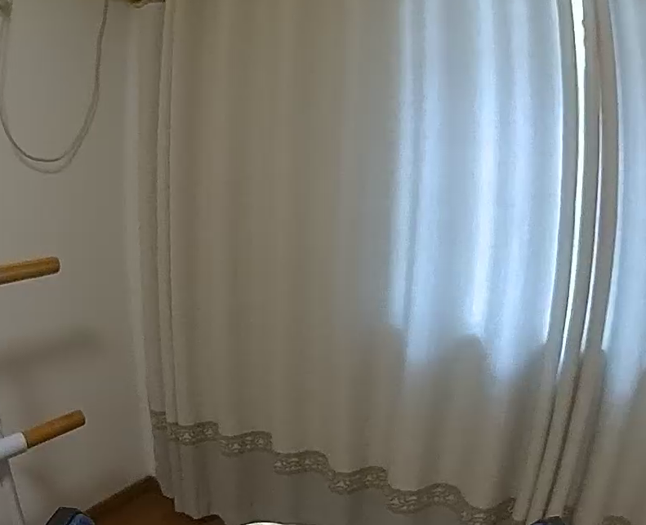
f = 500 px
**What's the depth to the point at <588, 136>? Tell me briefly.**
Estimated at 1.03 m.

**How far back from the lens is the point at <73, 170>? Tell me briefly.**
Its depth is about 1.54 m.

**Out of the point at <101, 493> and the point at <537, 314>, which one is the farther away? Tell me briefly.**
The point at <101, 493>, by depth.

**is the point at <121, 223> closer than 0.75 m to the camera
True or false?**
false

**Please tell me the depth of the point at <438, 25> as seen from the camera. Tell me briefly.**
1.19 m or so.

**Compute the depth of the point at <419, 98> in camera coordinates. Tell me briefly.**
The camera is 1.23 m from the point at <419, 98>.

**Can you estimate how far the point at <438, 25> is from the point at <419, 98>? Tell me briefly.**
Just about 0.21 m.

